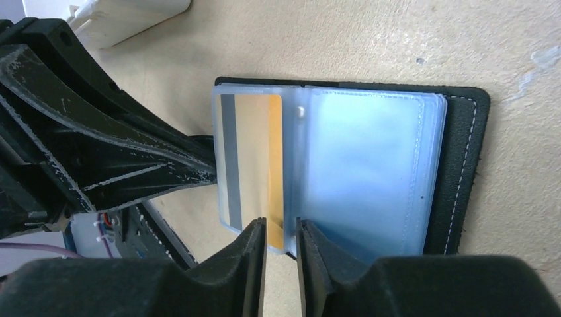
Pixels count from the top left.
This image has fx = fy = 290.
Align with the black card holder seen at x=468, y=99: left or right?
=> right
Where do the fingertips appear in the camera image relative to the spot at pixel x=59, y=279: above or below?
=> above
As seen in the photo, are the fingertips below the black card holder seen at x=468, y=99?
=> yes
